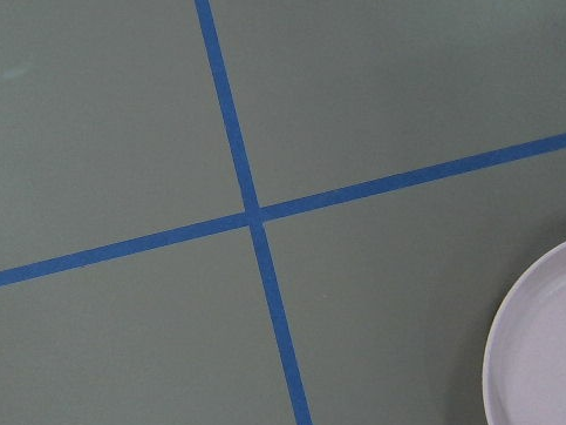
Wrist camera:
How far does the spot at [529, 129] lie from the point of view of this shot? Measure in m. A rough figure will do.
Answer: Approx. 0.39 m
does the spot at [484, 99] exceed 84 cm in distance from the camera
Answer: No
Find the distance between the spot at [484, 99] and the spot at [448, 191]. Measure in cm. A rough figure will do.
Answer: Approx. 7 cm
